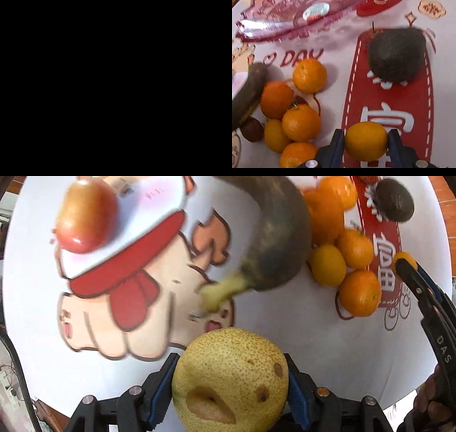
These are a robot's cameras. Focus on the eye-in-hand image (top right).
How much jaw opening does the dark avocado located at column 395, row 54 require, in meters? ~0.056 m.
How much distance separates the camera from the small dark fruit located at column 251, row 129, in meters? ~0.151 m.
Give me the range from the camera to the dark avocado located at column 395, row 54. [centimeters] ~13.9 cm.
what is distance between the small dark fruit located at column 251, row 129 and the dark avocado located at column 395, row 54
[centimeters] ~17.9 cm.
